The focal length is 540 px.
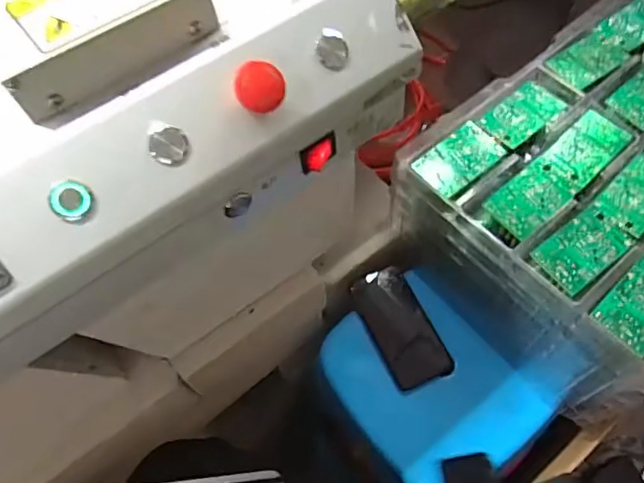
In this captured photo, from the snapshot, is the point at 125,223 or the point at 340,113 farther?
the point at 340,113

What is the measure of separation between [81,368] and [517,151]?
0.52 m

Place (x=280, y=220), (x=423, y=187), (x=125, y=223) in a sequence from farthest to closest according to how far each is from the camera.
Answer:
1. (x=423, y=187)
2. (x=280, y=220)
3. (x=125, y=223)

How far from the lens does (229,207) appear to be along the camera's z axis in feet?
1.25

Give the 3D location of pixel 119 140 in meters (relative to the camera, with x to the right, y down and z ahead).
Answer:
(-0.112, -0.055, 0.315)

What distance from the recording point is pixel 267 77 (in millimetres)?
317

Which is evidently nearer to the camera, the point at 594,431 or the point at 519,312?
the point at 519,312

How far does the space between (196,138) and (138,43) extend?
5.8 cm

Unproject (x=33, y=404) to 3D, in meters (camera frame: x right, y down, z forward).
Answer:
(-0.284, 0.163, 0.552)

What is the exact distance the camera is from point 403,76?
0.38 meters

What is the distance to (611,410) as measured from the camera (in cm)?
54.5

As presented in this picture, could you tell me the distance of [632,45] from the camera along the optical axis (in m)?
0.67

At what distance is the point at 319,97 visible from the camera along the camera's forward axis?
0.35m

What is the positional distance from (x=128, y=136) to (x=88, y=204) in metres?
0.04

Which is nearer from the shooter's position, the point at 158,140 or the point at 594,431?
the point at 158,140

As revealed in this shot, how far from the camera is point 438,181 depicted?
59.6 cm

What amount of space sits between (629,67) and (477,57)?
22.07 inches

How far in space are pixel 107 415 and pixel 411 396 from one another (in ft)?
1.15

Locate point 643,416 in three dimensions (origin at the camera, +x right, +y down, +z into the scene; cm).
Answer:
(46.9, 25.5, 73.2)

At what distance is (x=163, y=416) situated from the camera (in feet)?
2.00

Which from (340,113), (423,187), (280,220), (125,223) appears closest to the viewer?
(125,223)

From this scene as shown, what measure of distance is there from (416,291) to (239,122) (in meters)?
0.44

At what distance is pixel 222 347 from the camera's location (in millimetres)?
615
